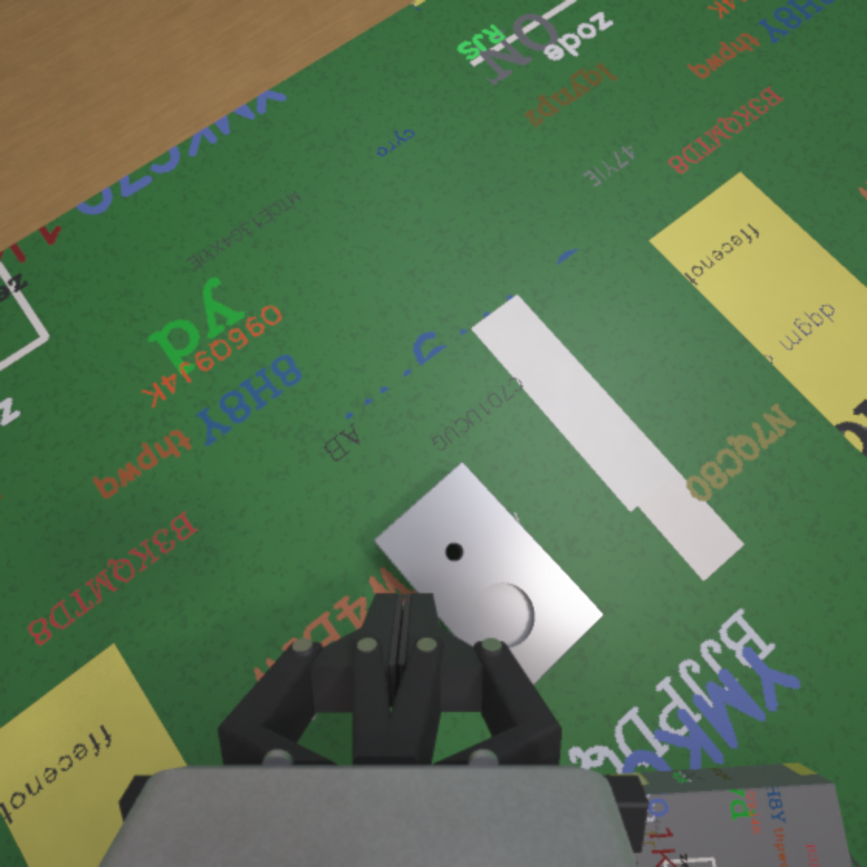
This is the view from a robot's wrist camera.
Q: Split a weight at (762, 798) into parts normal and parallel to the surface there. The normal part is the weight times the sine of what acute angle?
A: about 89 deg
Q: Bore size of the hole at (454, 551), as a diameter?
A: about 0.7 cm
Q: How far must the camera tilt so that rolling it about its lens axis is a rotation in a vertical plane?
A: about 76 deg
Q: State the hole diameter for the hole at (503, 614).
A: about 2.3 cm
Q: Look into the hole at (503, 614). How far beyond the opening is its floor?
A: about 0.5 cm
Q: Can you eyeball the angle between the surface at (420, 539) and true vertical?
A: about 90 deg
